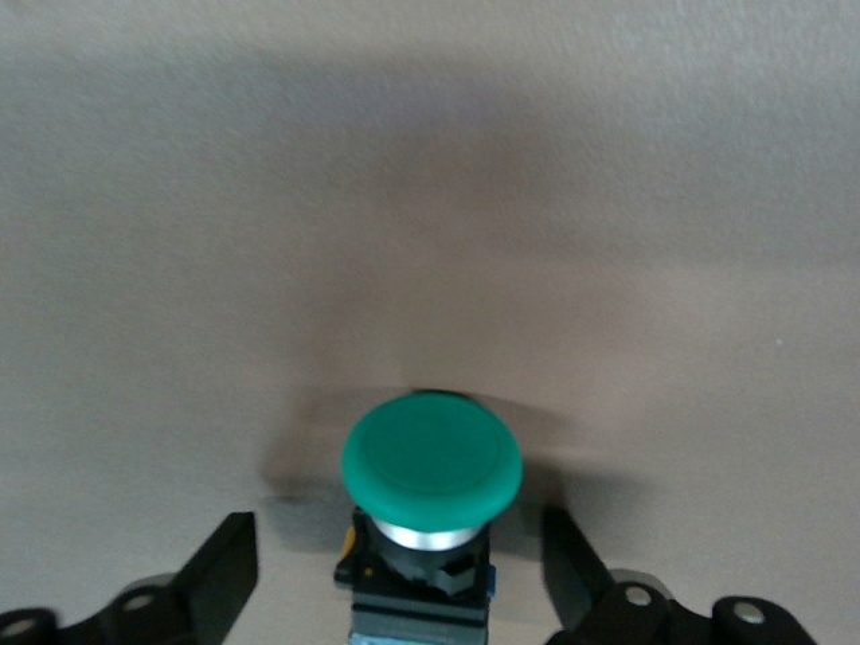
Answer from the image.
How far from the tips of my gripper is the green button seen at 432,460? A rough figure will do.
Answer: roughly 6 cm
